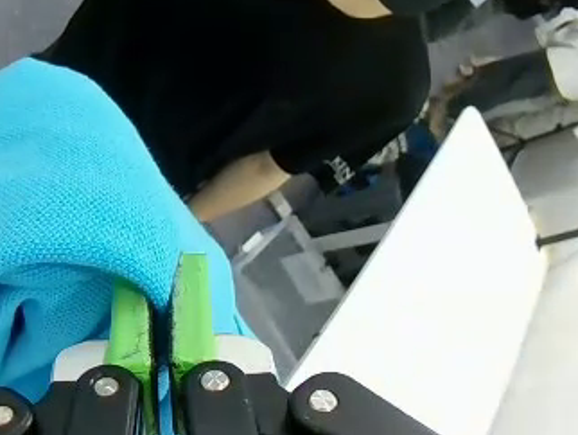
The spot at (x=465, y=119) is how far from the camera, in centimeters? The camera is 180.6 cm from the spot at (x=465, y=119).
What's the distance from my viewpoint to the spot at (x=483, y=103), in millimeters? Roughly 3331 mm from the viewpoint.
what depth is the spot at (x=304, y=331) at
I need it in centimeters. About 235.3 cm from the camera.
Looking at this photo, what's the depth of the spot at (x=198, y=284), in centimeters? The spot at (x=198, y=284) sits about 12.9 cm away.
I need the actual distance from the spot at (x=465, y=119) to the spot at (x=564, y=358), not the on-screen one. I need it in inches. 41.7 in
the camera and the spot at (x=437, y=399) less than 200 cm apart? Yes
